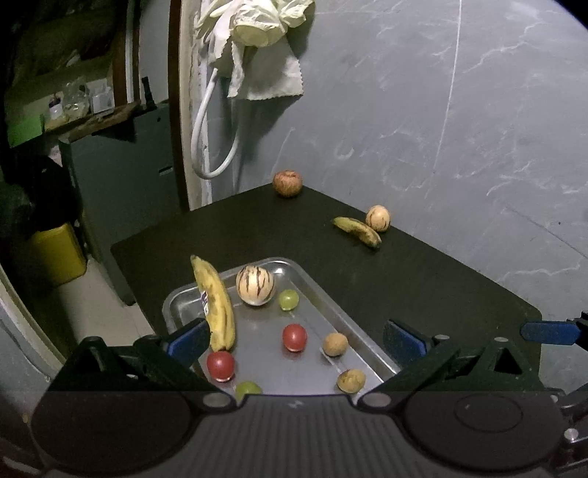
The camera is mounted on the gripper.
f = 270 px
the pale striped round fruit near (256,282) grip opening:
49 millimetres
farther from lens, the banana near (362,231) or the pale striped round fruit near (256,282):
the banana
